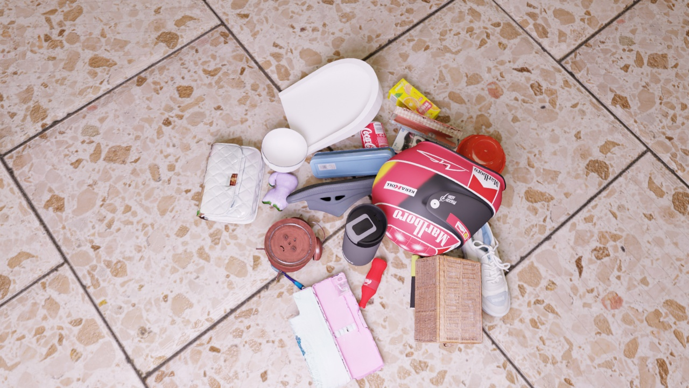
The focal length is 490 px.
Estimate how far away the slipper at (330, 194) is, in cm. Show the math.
Edges: (286, 201), (372, 189)
Actual size parallel to the image plane ≈ 20.7 cm
Size in the image = sqrt((372 - 286)^2 + (201 - 189)^2) = 87 px
Distance from the camera = focal length * actual size / size in the image = 490 * 20.7 / 87 = 116.6 cm
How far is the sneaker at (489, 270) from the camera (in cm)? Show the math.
Edges: (477, 231), (505, 315)
Actual size parallel to the image plane ≈ 20.5 cm
Size in the image = sqrt((505 - 477)^2 + (315 - 231)^2) = 89 px
Distance from the camera = focal length * actual size / size in the image = 490 * 20.5 / 89 = 112.9 cm
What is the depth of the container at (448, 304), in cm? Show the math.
Edges: (445, 255), (445, 343)
Actual size parallel to the image plane ≈ 19.5 cm
Size in the image = 343 - 255 = 88 px
Distance from the camera = focal length * actual size / size in the image = 490 * 19.5 / 88 = 108.6 cm
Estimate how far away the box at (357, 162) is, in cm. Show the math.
Edges: (309, 161), (394, 155)
Actual size parallel to the image plane ≈ 20.8 cm
Size in the image = sqrt((394 - 309)^2 + (161 - 155)^2) = 85 px
Distance from the camera = focal length * actual size / size in the image = 490 * 20.8 / 85 = 119.9 cm
